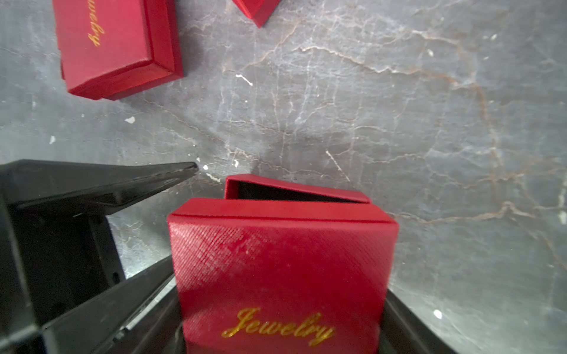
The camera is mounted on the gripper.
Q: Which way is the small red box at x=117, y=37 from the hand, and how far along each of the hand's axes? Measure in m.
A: 0.108 m left, 0.106 m up, 0.092 m forward
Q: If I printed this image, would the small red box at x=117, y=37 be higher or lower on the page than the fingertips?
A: higher
